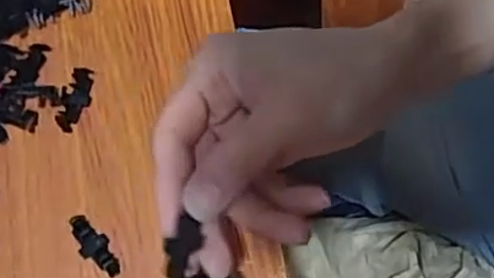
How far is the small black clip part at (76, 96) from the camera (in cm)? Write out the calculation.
Endpoints: (92, 71), (57, 126)
Real span: about 3.4 cm
Span in pixels = sqrt((92 - 57)^2 + (126 - 71)^2) = 65 px
Focal length: about 680 px
Distance from the camera = focal length * real span / span in pixels = 680 * 3.4 / 65 = 35.6 cm
